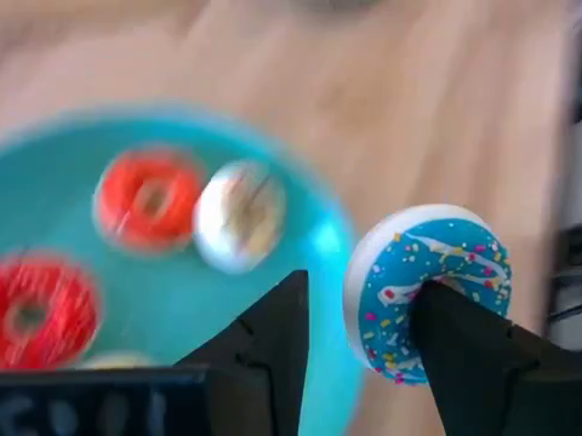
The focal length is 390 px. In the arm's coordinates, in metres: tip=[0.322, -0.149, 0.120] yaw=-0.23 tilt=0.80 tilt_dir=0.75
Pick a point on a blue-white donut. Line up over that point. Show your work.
Blue-white donut: at (433, 242)
Spot straight below the gripper: (366, 289)
Offset right in the picture: about 0.002 m
Offset up in the picture: about 0.009 m
Picture right, in the arm's axes = (cos(yaw), sin(yaw)) = (cos(-0.23), sin(-0.23)) = (0.974, -0.228)
Picture up, in the arm's axes = (-sin(yaw), cos(yaw)) = (0.228, 0.974)
Move = offset right * picture right + offset up * picture up = 0.002 * (0.974, -0.228) + 0.009 * (0.228, 0.974) = (0.004, 0.008) m
New position = tip + move = (0.322, -0.149) + (0.004, 0.008) = (0.326, -0.141) m
Length of the move = sqrt(0.004^2 + 0.008^2) = 0.009 m
Lined up already (within 0.02 m)? 0.009 < 0.02, so yes
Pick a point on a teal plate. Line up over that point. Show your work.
Teal plate: at (16, 198)
Spot straight below the gripper: (366, 289)
Offset right in the picture: about -0.103 m
Offset up in the picture: about 0.044 m
Picture right, in the arm's axes = (cos(yaw), sin(yaw)) = (cos(-0.23), sin(-0.23)) = (0.974, -0.228)
Picture up, in the arm's axes = (-sin(yaw), cos(yaw)) = (0.228, 0.974)
Move = offset right * picture right + offset up * picture up = -0.103 * (0.974, -0.228) + 0.044 * (0.228, 0.974) = (-0.090, 0.066) m
New position = tip + move = (0.322, -0.149) + (-0.090, 0.066) = (0.232, -0.083) m
Length of the move = sqrt((-0.090)^2 + 0.066^2) = 0.112 m
Lined up already (within 0.02 m)? 0.112 >= 0.02, so no
